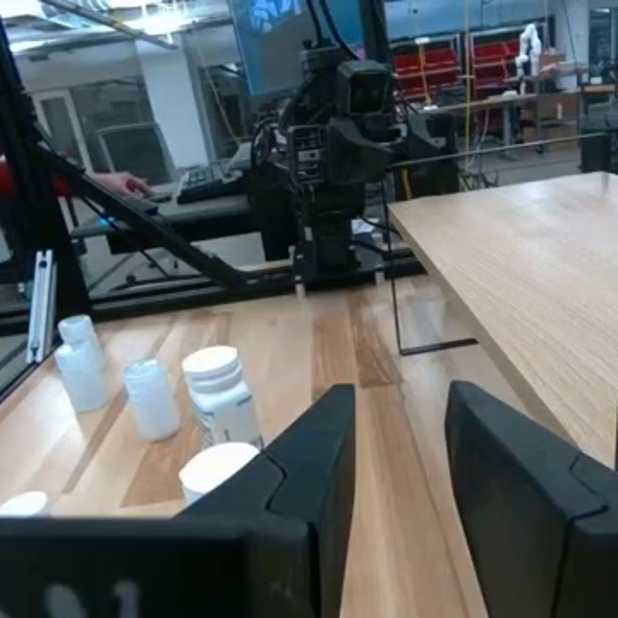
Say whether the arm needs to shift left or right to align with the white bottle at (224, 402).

Left.

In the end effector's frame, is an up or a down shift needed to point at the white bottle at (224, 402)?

Down.

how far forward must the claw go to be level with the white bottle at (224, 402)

238 millimeters.

